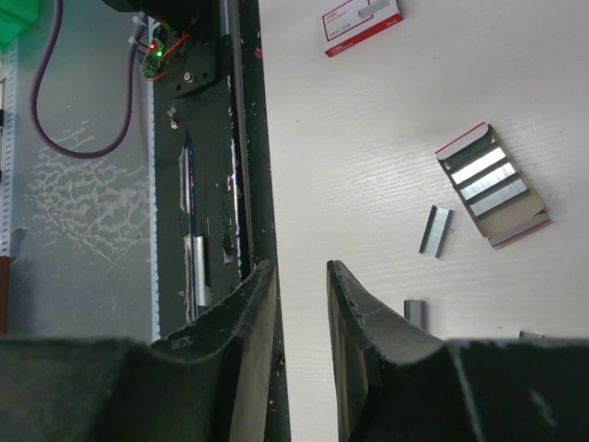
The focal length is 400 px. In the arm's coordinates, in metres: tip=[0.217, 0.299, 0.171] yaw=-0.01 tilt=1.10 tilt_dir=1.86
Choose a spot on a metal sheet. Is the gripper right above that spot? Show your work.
Metal sheet: at (513, 189)
Where the gripper would land: (415, 271)
Error right in the image ≈ 0.068 m
Error up in the image ≈ 0.053 m
Image right, in the arm's axes = (cos(yaw), sin(yaw)) = (cos(-0.01), sin(-0.01)) = (1.000, -0.010)
Image up, in the arm's axes = (-sin(yaw), cos(yaw)) = (0.010, 1.000)
Move = error right × image right + error up × image up = 0.068 × (1.000, -0.010) + 0.053 × (0.010, 1.000) = (0.069, 0.052) m
New position = tip + move = (0.217, 0.299) + (0.069, 0.052) = (0.286, 0.351) m
Distance to move = √(0.069² + 0.052²) = 0.086 m
Lined up (within 0.02 m)? 0.086 ≥ 0.02, so no
